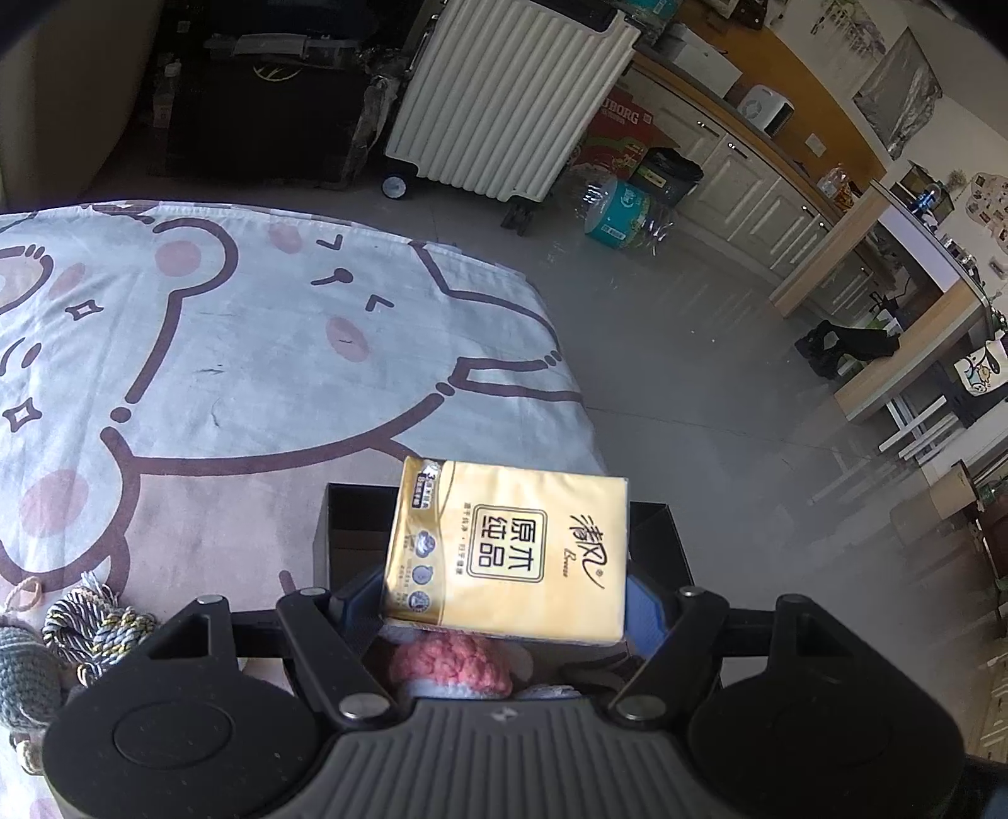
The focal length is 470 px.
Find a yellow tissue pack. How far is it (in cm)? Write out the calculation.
Location: (507, 555)
Endpoints: (391, 539), (626, 563)
Apparent span = sqrt((626 - 391)^2 + (563 - 539)^2) = 236 px
True span: about 6.5 cm
Distance = focal length * true span / apparent span = 470 * 6.5 / 236 = 12.9 cm
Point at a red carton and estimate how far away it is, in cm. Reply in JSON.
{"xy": [621, 128], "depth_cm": 98.6}
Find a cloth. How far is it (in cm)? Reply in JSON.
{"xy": [251, 352], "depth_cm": 28.2}
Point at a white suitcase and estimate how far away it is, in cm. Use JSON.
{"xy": [504, 94], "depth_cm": 66.1}
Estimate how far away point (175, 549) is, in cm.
19.8
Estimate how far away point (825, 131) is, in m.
1.586
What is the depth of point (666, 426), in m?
0.759
